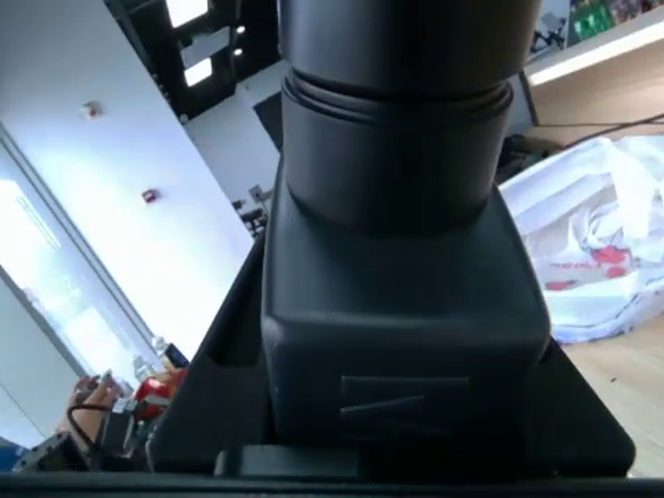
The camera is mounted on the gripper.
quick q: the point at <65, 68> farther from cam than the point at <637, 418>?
yes

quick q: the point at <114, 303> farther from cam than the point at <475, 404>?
yes

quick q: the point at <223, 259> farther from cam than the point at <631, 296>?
yes

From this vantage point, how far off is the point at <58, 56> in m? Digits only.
2.81

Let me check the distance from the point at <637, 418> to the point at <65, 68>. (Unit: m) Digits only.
3.39

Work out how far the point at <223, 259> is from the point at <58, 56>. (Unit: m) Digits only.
1.64

